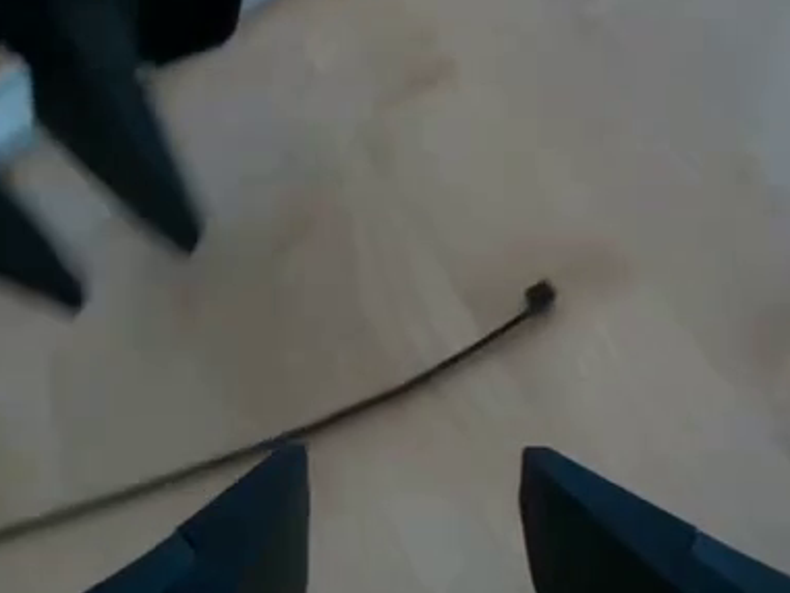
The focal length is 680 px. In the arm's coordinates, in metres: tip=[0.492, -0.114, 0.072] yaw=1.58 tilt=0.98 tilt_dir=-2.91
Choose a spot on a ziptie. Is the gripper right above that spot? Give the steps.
Ziptie: pixel (357, 407)
Where the gripper would land: (471, 579)
Offset right in the picture ≈ -0.027 m
Offset up in the picture ≈ 0.048 m
Picture right, in the arm's axes = (cos(yaw), sin(yaw)) = (cos(1.58), sin(1.58)) = (-0.009, 1.000)
Picture up, in the arm's axes = (-sin(yaw), cos(yaw)) = (-1.000, -0.009)
Move = offset right × picture right + offset up × picture up = -0.027 × (-0.009, 1.000) + 0.048 × (-1.000, -0.009) = (-0.048, -0.027) m
Goal = tip + move = (0.492, -0.114) + (-0.048, -0.027) = (0.444, -0.141) m
Length of the move = √((-0.048)² + (-0.027)²) = 0.055 m
Lined up (within 0.02 m)? 0.055 ≥ 0.02, so no
